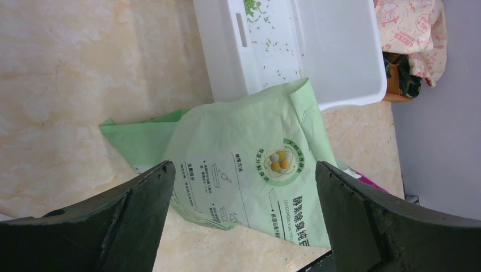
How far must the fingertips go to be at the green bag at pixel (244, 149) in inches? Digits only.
3.2
